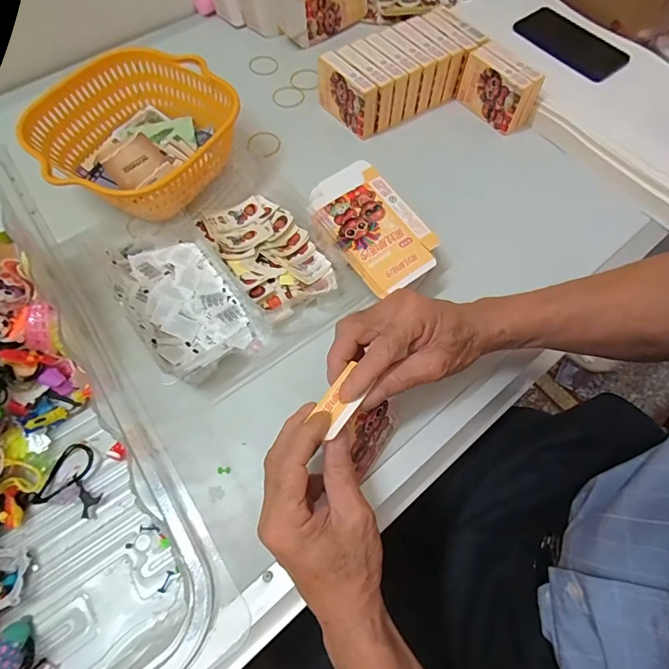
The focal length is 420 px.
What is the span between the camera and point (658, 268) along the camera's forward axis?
0.338 m

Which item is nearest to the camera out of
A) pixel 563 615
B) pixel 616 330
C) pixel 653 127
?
pixel 563 615

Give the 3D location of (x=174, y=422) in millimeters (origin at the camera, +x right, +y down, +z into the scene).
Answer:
(-146, 81, 388)

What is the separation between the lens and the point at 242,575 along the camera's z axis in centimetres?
34.8

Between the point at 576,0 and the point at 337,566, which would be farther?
the point at 576,0

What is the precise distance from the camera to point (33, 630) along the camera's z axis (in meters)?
0.332

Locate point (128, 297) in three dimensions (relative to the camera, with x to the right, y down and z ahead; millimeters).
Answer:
(-198, -36, 413)

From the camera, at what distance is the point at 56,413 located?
0.396 metres

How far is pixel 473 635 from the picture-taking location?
417mm

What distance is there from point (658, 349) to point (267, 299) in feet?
1.186

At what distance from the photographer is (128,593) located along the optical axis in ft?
1.128

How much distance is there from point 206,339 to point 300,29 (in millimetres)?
528

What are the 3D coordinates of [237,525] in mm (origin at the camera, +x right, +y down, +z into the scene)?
(-85, 167, 368)

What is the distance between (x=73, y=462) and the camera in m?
0.391

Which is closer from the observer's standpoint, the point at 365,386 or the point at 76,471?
the point at 365,386

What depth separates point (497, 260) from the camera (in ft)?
2.148

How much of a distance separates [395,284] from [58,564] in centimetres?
38.0

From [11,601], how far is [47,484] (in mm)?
89

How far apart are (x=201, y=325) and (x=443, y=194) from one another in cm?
41.2

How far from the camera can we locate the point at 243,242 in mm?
462

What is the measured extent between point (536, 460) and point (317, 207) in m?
0.359

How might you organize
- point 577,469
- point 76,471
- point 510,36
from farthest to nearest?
point 510,36 → point 577,469 → point 76,471

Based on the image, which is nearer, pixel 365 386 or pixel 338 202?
pixel 365 386
